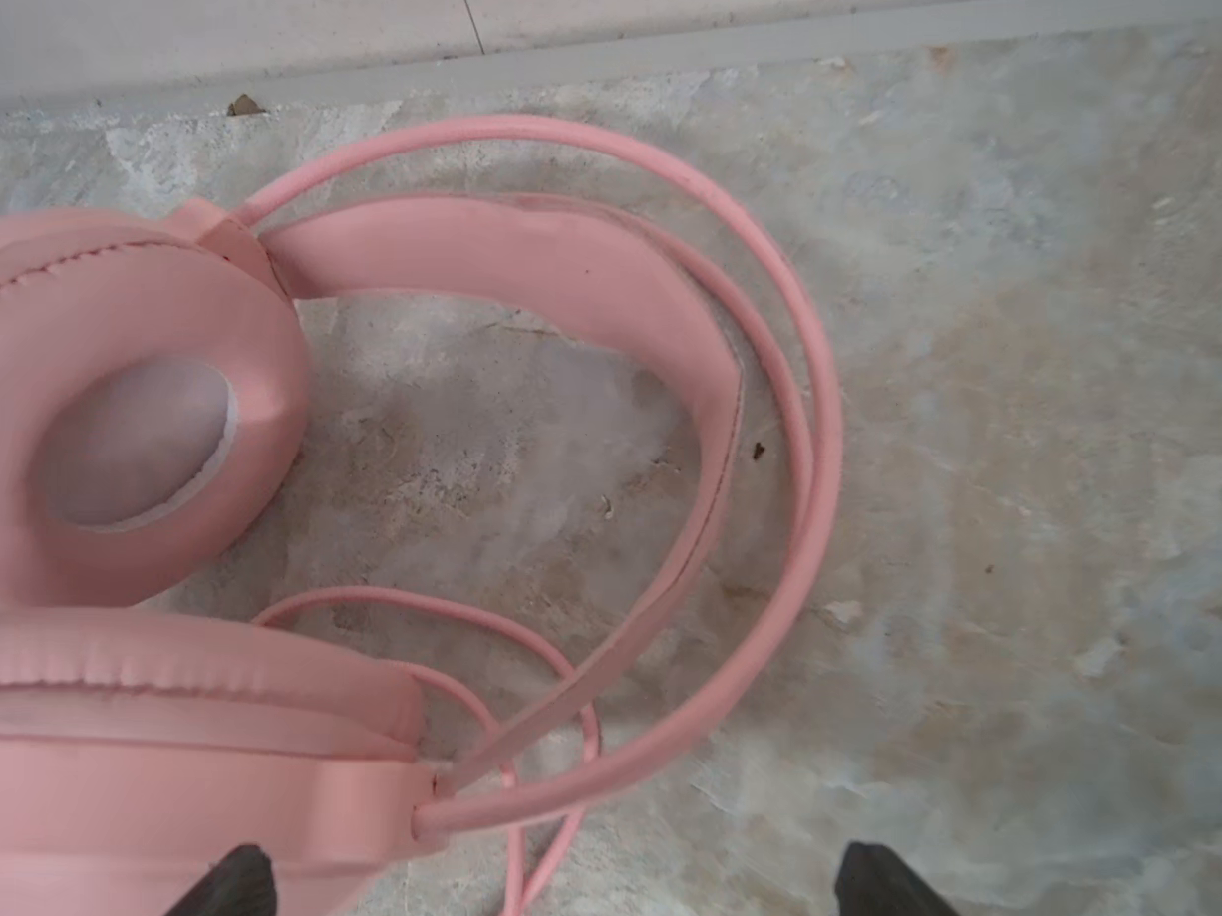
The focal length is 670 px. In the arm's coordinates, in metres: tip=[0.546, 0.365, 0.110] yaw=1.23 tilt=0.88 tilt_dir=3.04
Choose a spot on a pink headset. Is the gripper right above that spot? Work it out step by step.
Pink headset: pixel (80, 365)
Spot straight below the gripper: (636, 840)
Error right in the image ~ -0.106 m
Error up in the image ~ 0.095 m
Image right, in the arm's axes = (cos(yaw), sin(yaw)) = (cos(1.23), sin(1.23)) = (0.334, 0.942)
Image up, in the arm's axes = (-sin(yaw), cos(yaw)) = (-0.942, 0.334)
Move = error right * image right + error up * image up = -0.106 * (0.334, 0.942) + 0.095 * (-0.942, 0.334) = (-0.125, -0.068) m
Target = tip + move = (0.546, 0.365) + (-0.125, -0.068) = (0.421, 0.297) m
Distance to move = sqrt((-0.125)**2 + (-0.068)**2) = 0.142 m
Lined up (within 0.02 m)? 0.142 >= 0.02, so no
